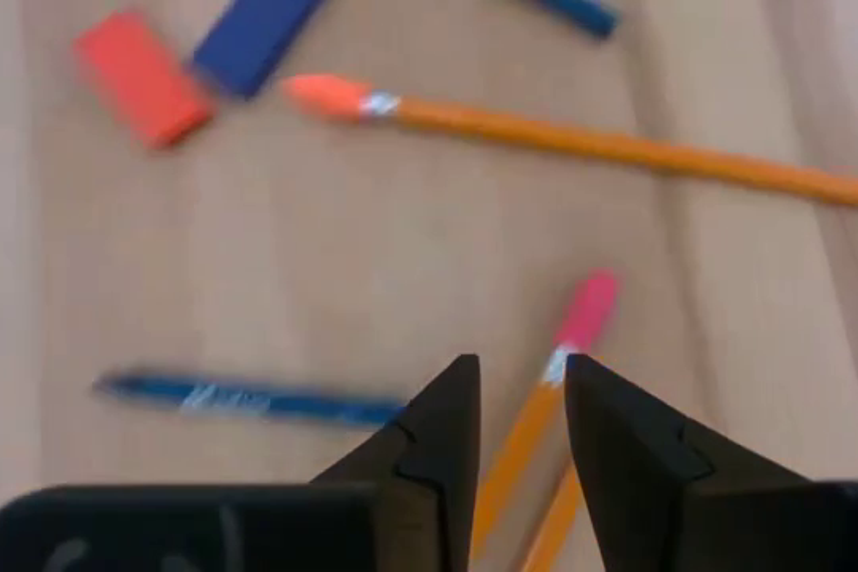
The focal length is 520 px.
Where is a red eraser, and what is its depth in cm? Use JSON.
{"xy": [153, 94], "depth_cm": 15.4}
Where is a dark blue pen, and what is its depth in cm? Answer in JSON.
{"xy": [189, 391], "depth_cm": 14.5}
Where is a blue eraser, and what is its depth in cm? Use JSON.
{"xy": [245, 45], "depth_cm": 15.7}
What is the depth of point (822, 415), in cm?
14.8
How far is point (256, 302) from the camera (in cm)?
15.1
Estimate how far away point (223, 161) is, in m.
0.16
